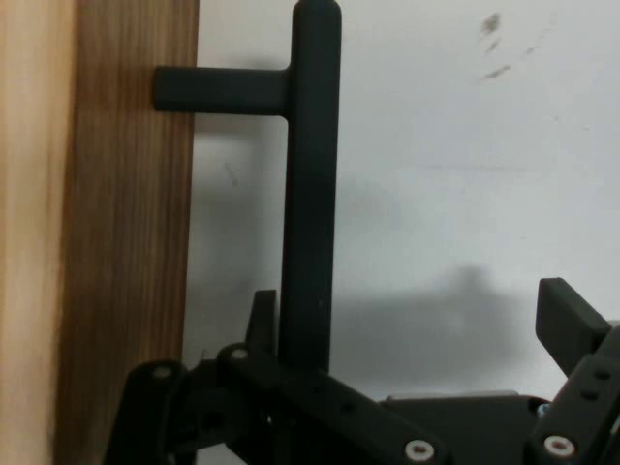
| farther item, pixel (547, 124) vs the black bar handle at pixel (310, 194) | Pixel (547, 124) |
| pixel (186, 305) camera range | 0.232 meters |
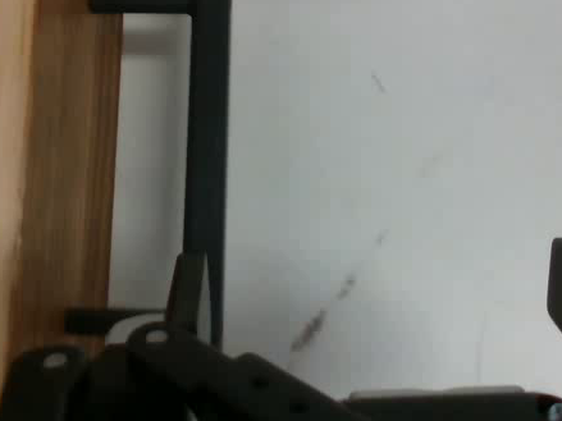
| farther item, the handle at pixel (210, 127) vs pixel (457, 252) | Pixel (457, 252) |
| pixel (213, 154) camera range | 0.275 meters |
